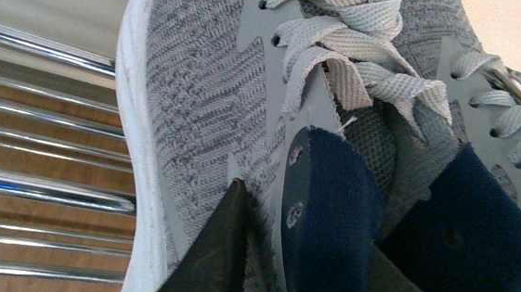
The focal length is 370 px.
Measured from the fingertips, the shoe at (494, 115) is 9.0 centimeters away.
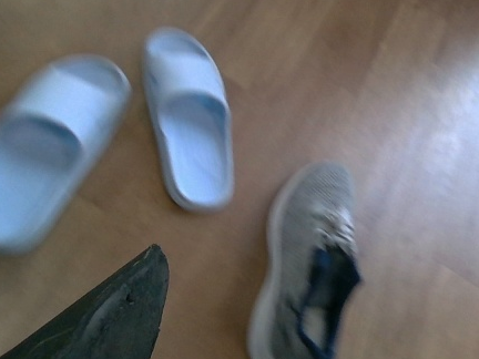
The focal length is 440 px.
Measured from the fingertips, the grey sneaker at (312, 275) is 37.0 centimeters away.
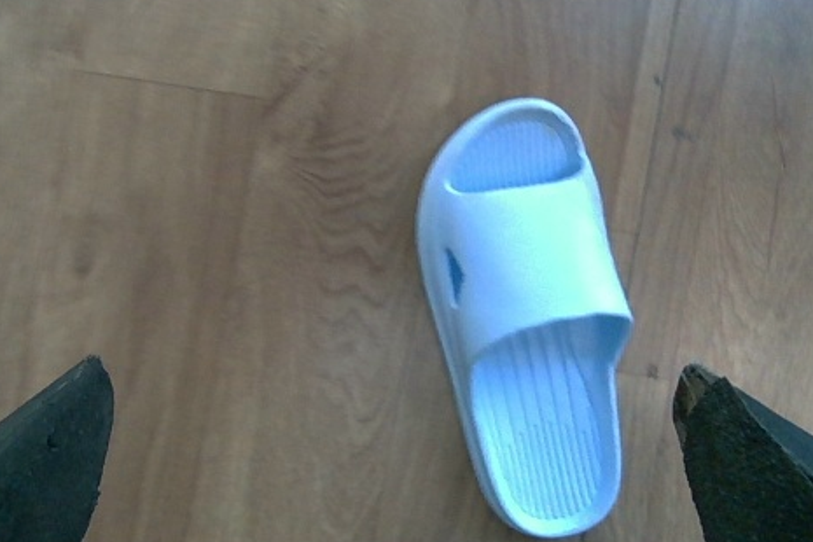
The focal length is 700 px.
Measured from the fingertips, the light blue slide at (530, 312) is 25.7 centimeters away.
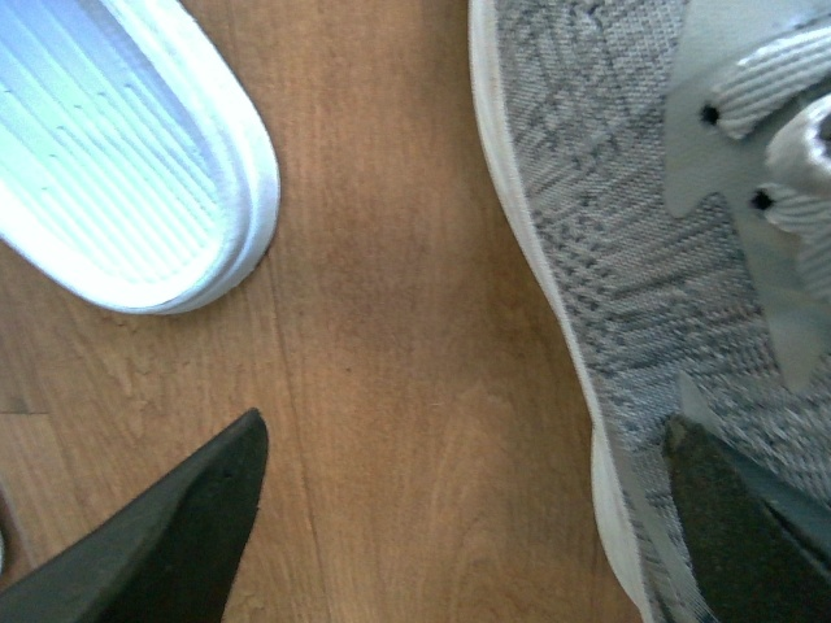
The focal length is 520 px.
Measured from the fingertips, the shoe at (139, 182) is 11.4 centimeters away.
